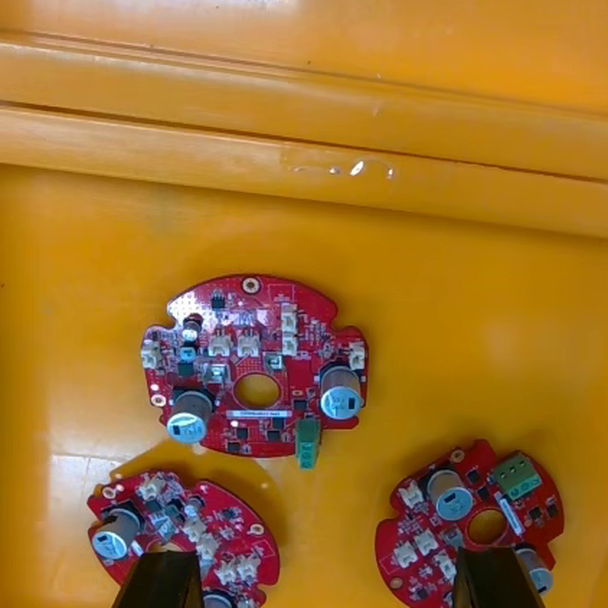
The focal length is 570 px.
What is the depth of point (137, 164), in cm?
15.2
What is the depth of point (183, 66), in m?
0.145
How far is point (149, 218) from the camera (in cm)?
22.0
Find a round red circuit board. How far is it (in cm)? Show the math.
Pixel: (234, 552)
Endpoints: (92, 511), (278, 567)
Size in pixels = √((278 − 92)² + (567 − 511)²) = 194 px
Physical size ≈ 9.0 cm
Distance = focal length × physical size ÷ size in pixels = 570 × 9.0 ÷ 194 = 26.4 cm
